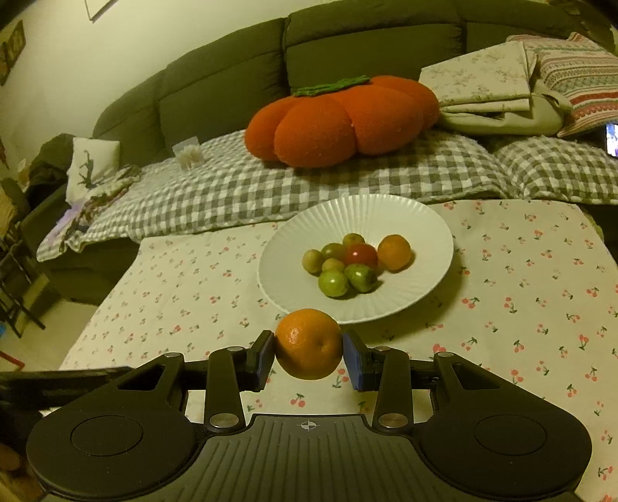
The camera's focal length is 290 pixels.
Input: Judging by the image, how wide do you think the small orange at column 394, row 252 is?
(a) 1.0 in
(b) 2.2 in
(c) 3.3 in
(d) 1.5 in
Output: (d) 1.5 in
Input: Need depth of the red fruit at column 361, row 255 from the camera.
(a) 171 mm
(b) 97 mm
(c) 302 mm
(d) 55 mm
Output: (c) 302 mm
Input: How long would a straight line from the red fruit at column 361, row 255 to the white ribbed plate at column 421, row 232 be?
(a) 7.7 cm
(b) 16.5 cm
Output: (a) 7.7 cm
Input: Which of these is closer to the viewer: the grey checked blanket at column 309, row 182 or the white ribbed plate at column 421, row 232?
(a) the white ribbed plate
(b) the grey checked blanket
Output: (a) the white ribbed plate
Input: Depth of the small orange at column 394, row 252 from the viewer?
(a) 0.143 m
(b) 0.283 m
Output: (b) 0.283 m
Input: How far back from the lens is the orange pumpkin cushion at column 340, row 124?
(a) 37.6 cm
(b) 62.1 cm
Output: (a) 37.6 cm
